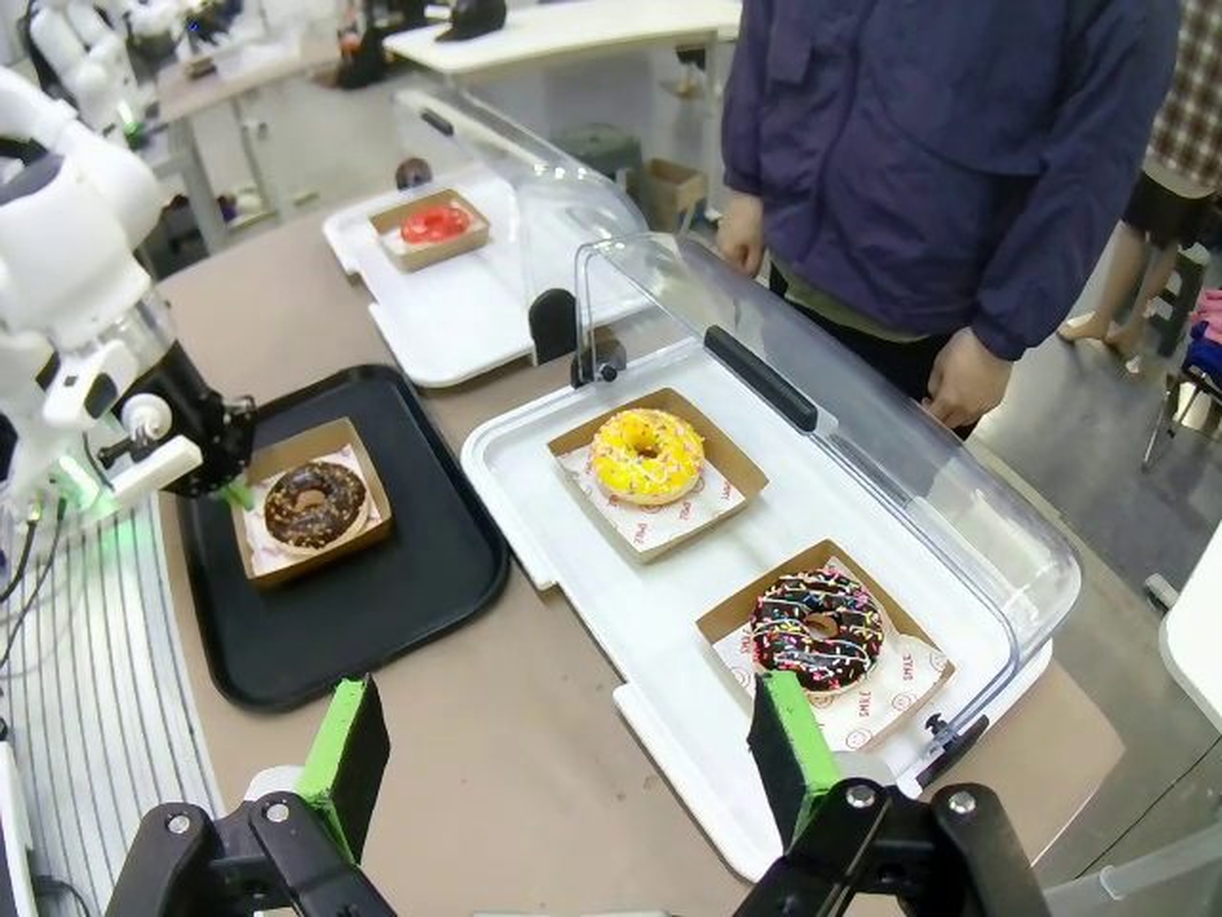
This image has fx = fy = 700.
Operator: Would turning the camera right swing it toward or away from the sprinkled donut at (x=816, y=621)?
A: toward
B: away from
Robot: A
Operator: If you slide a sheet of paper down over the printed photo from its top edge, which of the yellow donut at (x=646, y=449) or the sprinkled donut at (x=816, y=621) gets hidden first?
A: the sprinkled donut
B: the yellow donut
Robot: B
